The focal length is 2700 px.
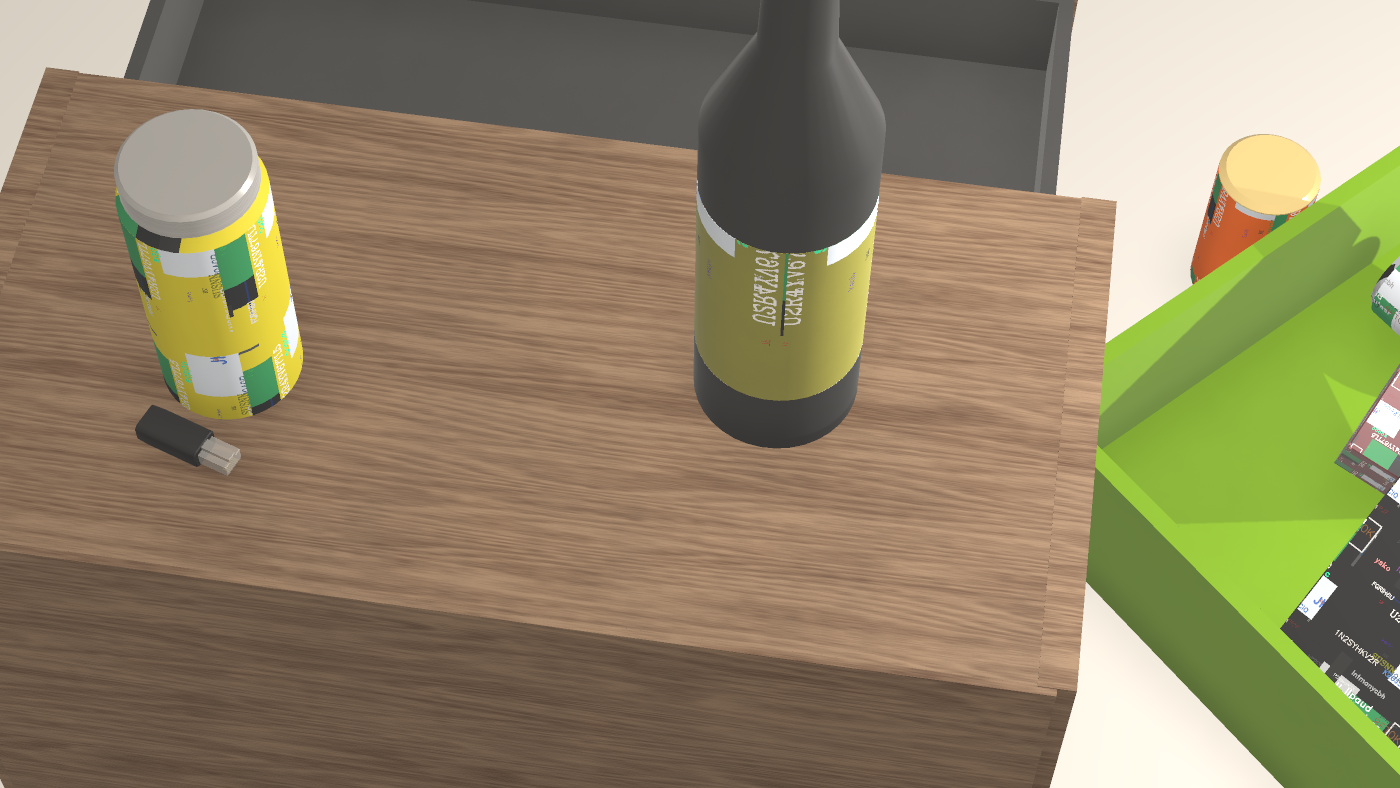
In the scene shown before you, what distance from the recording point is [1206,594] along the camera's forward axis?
62.87 inches

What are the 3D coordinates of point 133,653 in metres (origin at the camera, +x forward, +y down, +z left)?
(1.260, 0.121, 0.264)

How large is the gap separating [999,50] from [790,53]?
44.5 cm

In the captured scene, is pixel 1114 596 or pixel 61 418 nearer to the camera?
pixel 61 418

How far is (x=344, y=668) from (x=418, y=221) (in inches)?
8.55

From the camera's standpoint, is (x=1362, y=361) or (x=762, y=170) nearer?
(x=762, y=170)

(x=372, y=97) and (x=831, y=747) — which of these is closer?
(x=831, y=747)

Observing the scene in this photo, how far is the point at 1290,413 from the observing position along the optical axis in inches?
70.50

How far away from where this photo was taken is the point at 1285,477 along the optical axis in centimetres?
176.3

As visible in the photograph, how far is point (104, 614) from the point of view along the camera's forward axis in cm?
123.0

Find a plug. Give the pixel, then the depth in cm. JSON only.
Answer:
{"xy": [186, 440], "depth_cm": 121.2}

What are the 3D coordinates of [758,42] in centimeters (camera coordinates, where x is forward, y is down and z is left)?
(104.3, -13.6, -2.3)

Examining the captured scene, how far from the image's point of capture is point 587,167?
1313mm

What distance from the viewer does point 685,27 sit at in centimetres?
147.6

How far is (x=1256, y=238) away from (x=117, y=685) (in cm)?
82.9

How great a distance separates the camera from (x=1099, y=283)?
4.194ft

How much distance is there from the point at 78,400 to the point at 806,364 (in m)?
0.337

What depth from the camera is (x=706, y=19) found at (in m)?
1.468
